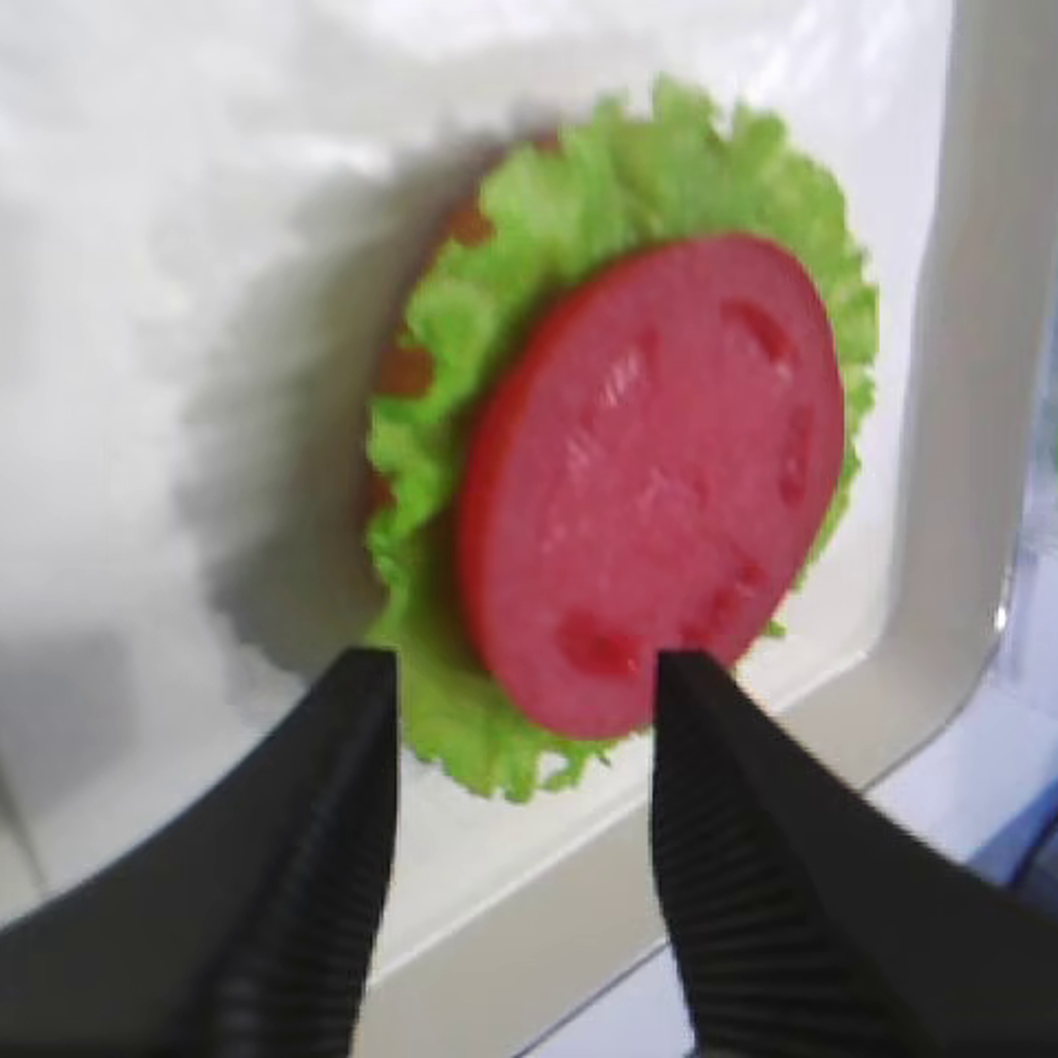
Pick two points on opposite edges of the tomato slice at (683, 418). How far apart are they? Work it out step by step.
Physical size ~ 8.0 cm
Opposite edges: (513, 703), (784, 251)
Size in the image = sqrt((784 - 513)**2 + (703 - 251)**2) = 527 px
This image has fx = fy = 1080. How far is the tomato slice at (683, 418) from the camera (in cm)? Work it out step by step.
Depth = focal length * physical size / size in the image = 1080 * 8.0 / 527 = 16.4 cm
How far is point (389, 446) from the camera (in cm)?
14.1
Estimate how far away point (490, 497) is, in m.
0.144
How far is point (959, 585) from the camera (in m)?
0.274
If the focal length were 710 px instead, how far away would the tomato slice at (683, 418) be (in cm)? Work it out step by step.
Depth = focal length * physical size / size in the image = 710 * 8.0 / 527 = 10.8 cm
